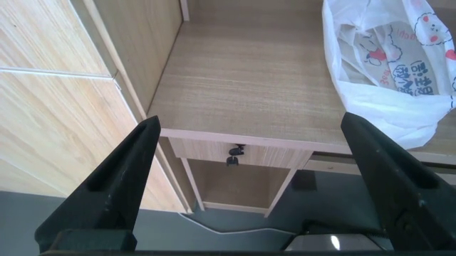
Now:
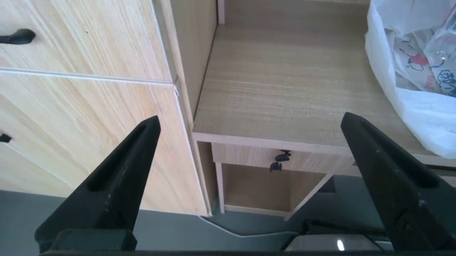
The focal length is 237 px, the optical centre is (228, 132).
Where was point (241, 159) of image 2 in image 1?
[201, 154]
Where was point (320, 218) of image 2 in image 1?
[300, 215]
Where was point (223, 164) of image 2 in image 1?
[189, 160]
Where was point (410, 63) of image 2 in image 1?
[368, 58]
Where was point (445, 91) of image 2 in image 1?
[398, 85]
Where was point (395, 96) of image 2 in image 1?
[338, 89]
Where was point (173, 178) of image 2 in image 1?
hidden
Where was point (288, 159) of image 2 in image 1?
[242, 153]
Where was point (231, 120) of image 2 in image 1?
[184, 114]
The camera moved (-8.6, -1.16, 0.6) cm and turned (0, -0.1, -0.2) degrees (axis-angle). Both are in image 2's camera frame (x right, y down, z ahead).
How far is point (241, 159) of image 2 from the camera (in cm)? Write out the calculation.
Same point in image 1: (201, 154)
Lens distortion: small
Corrected for the turn = (201, 154) rotated by (0, 0.1, 0.2) degrees = (201, 154)
Parallax in x = 201 - 241 = -40 px
Pixels from centre = 201 - 228 = -27 px
Depth = (focal length × move right - pixels from centre × move ahead) / parallax = (237 × (-8.6) - (-27) × 0.6) / (-40) = (-2038.2 - (-16.2)) / (-40) = -2022 / (-40) = 50.5 cm
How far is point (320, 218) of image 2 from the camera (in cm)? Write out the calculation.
Same point in image 1: (300, 215)
Lens distortion: small
Corrected for the turn = (300, 215) rotated by (0, 0.1, 0.2) degrees = (300, 215)
Parallax in x = 300 - 320 = -20 px
Pixels from centre = 300 - 228 = 72 px
Depth = (focal length × move right - pixels from centre × move ahead) / parallax = (237 × (-8.6) - 72 × 0.6) / (-20) = (-2038.2 - 43.2) / (-20) = -2081.4 / (-20) = 104.1 cm
